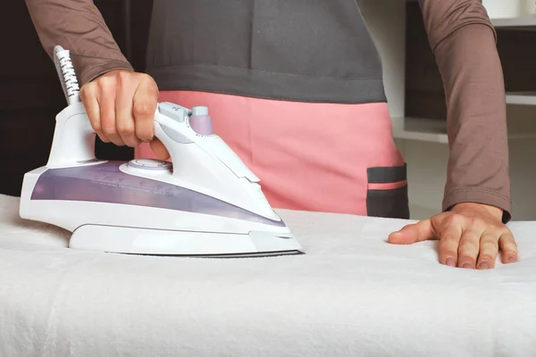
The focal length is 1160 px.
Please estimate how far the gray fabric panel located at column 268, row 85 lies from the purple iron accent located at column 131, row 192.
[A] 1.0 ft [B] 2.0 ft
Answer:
A
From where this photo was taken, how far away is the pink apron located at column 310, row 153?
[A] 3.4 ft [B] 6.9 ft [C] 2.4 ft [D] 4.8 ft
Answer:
D
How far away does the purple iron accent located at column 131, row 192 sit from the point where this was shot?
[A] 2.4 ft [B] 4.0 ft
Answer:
B
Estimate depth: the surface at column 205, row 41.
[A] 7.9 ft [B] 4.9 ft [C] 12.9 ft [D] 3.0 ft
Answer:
B
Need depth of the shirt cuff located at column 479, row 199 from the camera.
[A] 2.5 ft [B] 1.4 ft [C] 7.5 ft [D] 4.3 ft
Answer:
D
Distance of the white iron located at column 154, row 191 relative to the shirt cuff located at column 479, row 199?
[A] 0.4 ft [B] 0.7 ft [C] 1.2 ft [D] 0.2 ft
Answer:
C
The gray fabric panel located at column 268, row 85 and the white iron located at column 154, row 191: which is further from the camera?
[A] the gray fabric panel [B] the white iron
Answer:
A
